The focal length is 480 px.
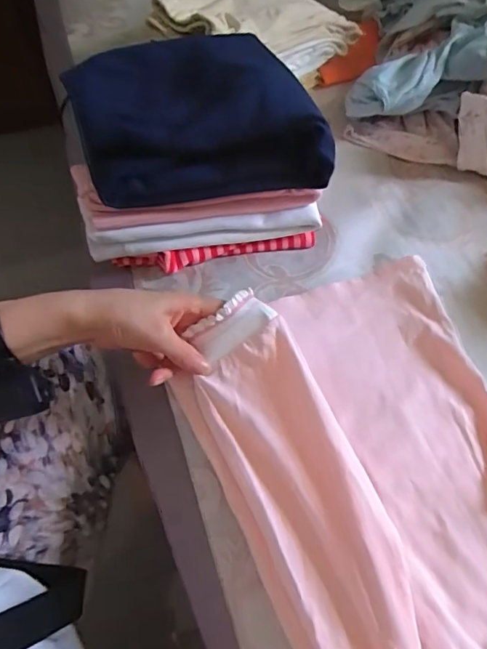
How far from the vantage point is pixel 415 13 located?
662mm

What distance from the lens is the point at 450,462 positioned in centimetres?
40.4

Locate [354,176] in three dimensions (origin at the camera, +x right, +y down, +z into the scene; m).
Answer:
(0.143, -0.192, 0.608)

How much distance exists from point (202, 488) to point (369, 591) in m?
0.15

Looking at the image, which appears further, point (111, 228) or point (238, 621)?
point (111, 228)

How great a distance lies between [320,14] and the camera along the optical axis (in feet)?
2.11

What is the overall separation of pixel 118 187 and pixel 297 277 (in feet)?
0.66

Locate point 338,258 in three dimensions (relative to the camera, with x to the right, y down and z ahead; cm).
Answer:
(10.6, -7.4, 52.9)

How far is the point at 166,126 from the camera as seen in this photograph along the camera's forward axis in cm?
45.1

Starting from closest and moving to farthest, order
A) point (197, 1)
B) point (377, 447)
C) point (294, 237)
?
point (377, 447) < point (294, 237) < point (197, 1)

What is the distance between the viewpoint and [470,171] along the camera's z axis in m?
0.59

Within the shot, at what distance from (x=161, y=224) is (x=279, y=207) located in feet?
0.40

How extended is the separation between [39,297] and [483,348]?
420 millimetres

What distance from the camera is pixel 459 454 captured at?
1.338 ft

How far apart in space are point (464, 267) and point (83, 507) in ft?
1.58

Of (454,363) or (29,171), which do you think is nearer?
(454,363)

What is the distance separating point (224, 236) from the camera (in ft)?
1.67

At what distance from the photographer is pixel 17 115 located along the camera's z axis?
1.34m

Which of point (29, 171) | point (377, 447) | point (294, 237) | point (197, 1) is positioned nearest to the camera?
point (377, 447)

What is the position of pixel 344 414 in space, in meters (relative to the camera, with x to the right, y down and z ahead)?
(0.089, 0.078, 0.422)

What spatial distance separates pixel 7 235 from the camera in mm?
1625

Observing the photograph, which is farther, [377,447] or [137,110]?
[137,110]

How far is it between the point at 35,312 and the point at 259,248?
239 mm
